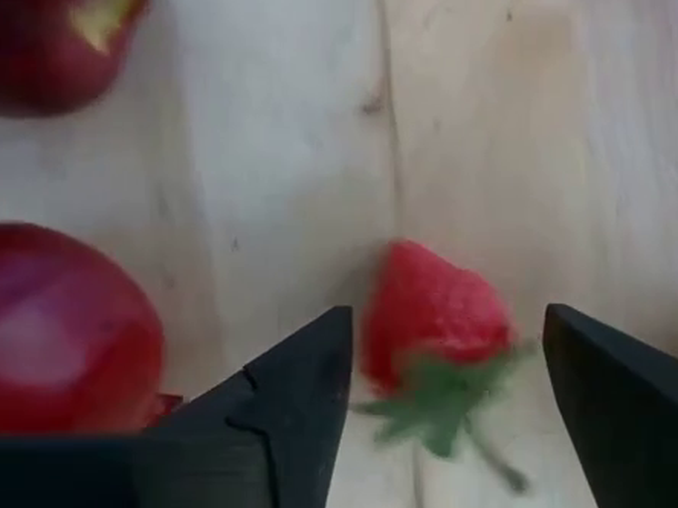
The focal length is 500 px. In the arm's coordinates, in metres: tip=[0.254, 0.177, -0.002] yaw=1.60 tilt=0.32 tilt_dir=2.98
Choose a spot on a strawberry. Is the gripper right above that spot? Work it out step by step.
Strawberry: at (431, 334)
Where the gripper would land: (460, 332)
Error right in the image ≈ -0.008 m
Error up in the image ≈ 0.002 m
Image right, in the arm's axes = (cos(yaw), sin(yaw)) = (cos(1.60), sin(1.60)) = (-0.029, 1.000)
Image up, in the arm's axes = (-sin(yaw), cos(yaw)) = (-1.000, -0.029)
Move = error right · image right + error up · image up = -0.008 · (-0.029, 1.000) + 0.002 · (-1.000, -0.029) = (-0.002, -0.008) m
New position = tip + move = (0.254, 0.177) + (-0.002, -0.008) = (0.252, 0.169) m
Length of the move = √((-0.002)² + (-0.008)²) = 0.008 m
Lined up (within 0.02 m)? 0.008 < 0.02, so yes
